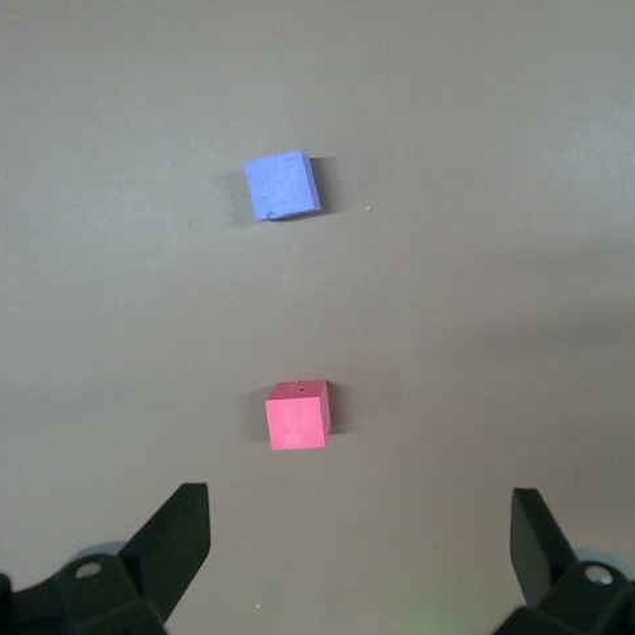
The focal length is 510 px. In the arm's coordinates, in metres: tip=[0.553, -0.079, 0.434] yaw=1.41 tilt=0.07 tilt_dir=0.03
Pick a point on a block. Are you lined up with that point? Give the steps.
Block: pixel (281, 181)
Where the gripper would land: (379, 319)
Offset right in the image ≈ -0.094 m
Offset up in the image ≈ 0.151 m
Image right, in the arm's axes = (cos(yaw), sin(yaw)) = (cos(1.41), sin(1.41)) = (0.160, 0.987)
Image up, in the arm's axes = (-sin(yaw), cos(yaw)) = (-0.987, 0.160)
Move = offset right * image right + offset up * image up = -0.094 * (0.160, 0.987) + 0.151 * (-0.987, 0.160) = (-0.164, -0.069) m
Target = tip + move = (0.553, -0.079) + (-0.164, -0.069) = (0.389, -0.148) m
Length of the move = sqrt((-0.164)^2 + (-0.069)^2) = 0.178 m
Lined up (within 0.02 m)? 0.178 >= 0.02, so no
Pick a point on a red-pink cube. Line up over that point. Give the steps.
Red-pink cube: pixel (296, 404)
Where the gripper would land: (379, 319)
Offset right in the image ≈ -0.092 m
Offset up in the image ≈ -0.084 m
Image right, in the arm's axes = (cos(yaw), sin(yaw)) = (cos(1.41), sin(1.41)) = (0.160, 0.987)
Image up, in the arm's axes = (-sin(yaw), cos(yaw)) = (-0.987, 0.160)
Move = offset right * image right + offset up * image up = -0.092 * (0.160, 0.987) + (-0.084) * (-0.987, 0.160) = (0.068, -0.104) m
Target = tip + move = (0.553, -0.079) + (0.068, -0.104) = (0.621, -0.183) m
Length of the move = sqrt(0.068^2 + (-0.104)^2) = 0.124 m
Lined up to begin with (within 0.02 m)? 0.124 >= 0.02, so no
